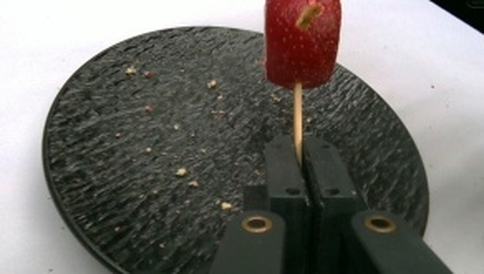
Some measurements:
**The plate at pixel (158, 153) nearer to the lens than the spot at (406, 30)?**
Yes.

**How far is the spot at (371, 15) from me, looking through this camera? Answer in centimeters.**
It's about 40.3 centimetres away.

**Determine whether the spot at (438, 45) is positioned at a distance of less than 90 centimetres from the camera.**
Yes.

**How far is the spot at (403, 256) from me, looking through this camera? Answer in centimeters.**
Depth: 6.0 centimetres.

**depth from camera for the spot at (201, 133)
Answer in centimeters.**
Around 21.1 centimetres.

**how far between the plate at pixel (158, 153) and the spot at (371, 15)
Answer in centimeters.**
approx 31.9 centimetres

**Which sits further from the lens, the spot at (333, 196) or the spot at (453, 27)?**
The spot at (453, 27) is more distant.

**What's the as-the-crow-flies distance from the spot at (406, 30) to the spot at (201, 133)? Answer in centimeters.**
Around 30.2 centimetres.

